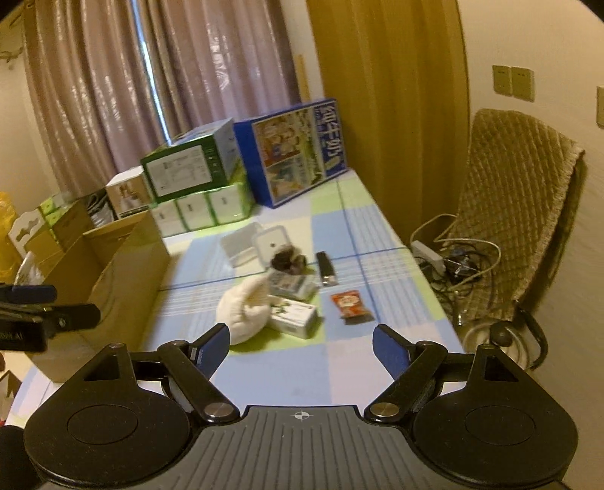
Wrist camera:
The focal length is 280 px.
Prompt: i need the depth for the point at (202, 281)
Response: 520 mm

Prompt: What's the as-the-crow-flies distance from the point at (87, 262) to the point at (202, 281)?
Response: 327 mm

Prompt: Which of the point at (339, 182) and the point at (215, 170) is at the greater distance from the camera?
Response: The point at (339, 182)

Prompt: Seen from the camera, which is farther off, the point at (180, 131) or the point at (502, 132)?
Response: The point at (180, 131)

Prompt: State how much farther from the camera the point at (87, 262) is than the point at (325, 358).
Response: 202 mm

